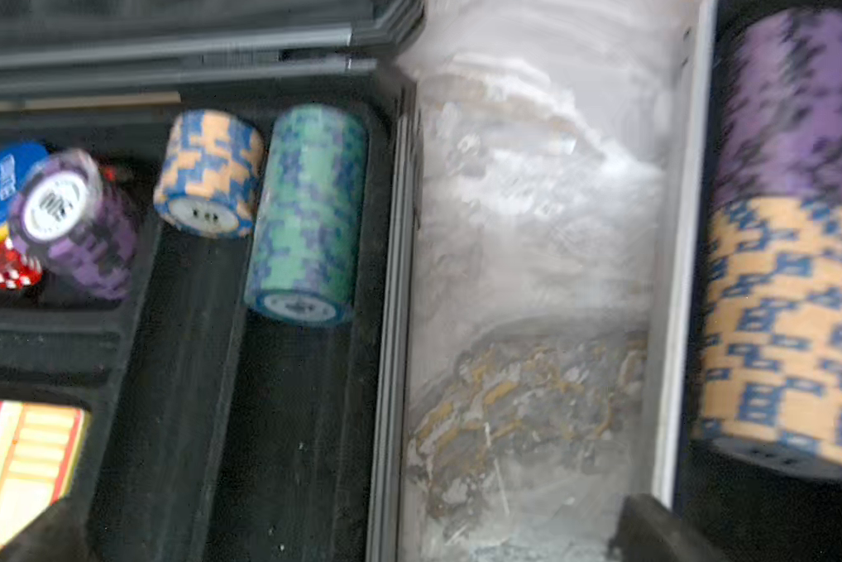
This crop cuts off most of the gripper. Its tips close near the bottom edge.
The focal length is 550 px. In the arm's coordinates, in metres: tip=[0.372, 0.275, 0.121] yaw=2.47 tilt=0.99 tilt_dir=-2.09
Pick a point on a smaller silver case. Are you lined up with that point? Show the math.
Smaller silver case: pixel (681, 239)
Going straight down, the gripper lands at: (430, 539)
Offset right in the picture: about 0.090 m
Offset up in the picture: about 0.079 m
Picture right, in the arm's axes = (cos(yaw), sin(yaw)) = (cos(2.47), sin(2.47)) = (-0.783, 0.622)
Picture up, in the arm's axes = (-sin(yaw), cos(yaw)) = (-0.622, -0.783)
Move = offset right * picture right + offset up * picture up = 0.090 * (-0.783, 0.622) + 0.079 * (-0.622, -0.783) = (-0.120, -0.006) m
Goal = tip + move = (0.372, 0.275) + (-0.120, -0.006) = (0.252, 0.269) m
Distance to move = sqrt((-0.120)^2 + (-0.006)^2) = 0.120 m
Lined up (within 0.02 m)? 0.120 >= 0.02, so no
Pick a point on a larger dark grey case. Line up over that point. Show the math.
Larger dark grey case: pixel (370, 326)
Going straight down, the gripper lands at: (430, 539)
Offset right in the picture: about -0.012 m
Offset up in the picture: about 0.058 m
Picture right, in the arm's axes = (cos(yaw), sin(yaw)) = (cos(2.47), sin(2.47)) = (-0.783, 0.622)
Picture up, in the arm's axes = (-sin(yaw), cos(yaw)) = (-0.622, -0.783)
Move = offset right * picture right + offset up * picture up = -0.012 * (-0.783, 0.622) + 0.058 * (-0.622, -0.783) = (-0.027, -0.053) m
Goal = tip + move = (0.372, 0.275) + (-0.027, -0.053) = (0.345, 0.222) m
Distance to move = sqrt((-0.027)^2 + (-0.053)^2) = 0.059 m
Lined up to begin with (within 0.02 m)? 0.059 >= 0.02, so no
